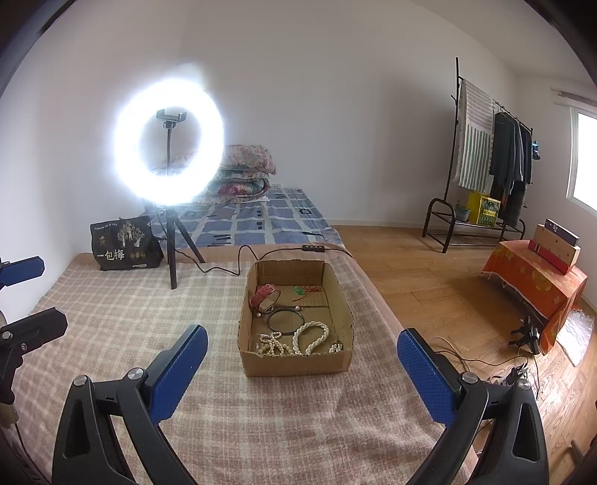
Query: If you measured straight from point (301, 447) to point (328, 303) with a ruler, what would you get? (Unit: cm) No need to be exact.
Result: ~30 cm
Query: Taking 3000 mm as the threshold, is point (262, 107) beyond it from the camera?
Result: no
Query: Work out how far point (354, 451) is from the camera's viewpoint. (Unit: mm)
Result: ~207 mm
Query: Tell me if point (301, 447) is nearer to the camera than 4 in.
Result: no
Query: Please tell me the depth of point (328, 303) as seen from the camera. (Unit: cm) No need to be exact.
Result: ~47 cm
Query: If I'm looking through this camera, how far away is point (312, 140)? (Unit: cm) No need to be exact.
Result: ~157 cm
